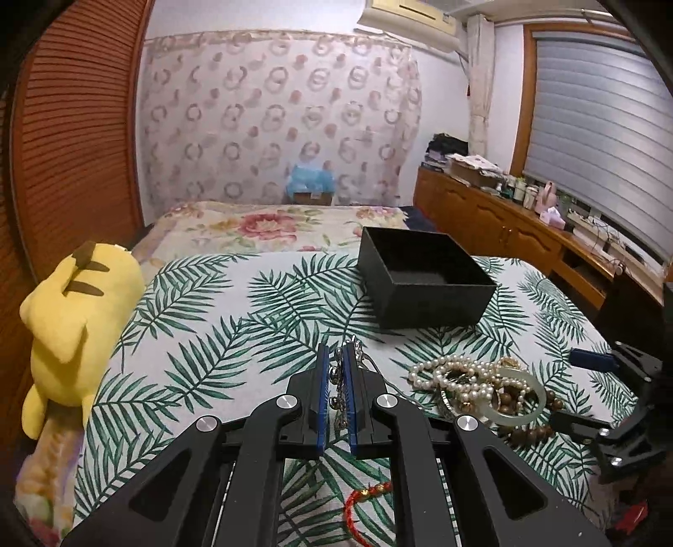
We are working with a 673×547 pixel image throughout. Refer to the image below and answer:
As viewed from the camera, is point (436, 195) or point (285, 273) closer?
point (285, 273)

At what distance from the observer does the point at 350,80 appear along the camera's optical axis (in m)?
1.570

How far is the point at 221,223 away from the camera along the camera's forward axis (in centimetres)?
110.2

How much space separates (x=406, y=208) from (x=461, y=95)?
58.70 inches

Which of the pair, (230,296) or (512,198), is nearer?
(230,296)

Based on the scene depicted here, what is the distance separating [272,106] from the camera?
158.2 centimetres

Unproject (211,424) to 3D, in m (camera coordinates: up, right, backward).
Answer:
(-0.038, -0.034, -0.057)

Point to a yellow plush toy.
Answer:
[76,328]

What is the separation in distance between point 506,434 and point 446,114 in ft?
8.326

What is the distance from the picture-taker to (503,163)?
5.263 feet

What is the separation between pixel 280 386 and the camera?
0.622ft

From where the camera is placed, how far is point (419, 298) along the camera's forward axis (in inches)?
9.15

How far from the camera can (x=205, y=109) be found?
56.37 inches

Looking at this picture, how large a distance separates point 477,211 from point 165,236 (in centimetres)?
181.3

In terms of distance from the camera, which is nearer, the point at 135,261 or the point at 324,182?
the point at 135,261

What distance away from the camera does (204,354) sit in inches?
7.96

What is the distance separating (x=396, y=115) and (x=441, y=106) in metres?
0.487

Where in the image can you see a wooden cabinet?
(505, 227)

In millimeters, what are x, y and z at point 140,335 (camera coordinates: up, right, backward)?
(-50, -198, -203)
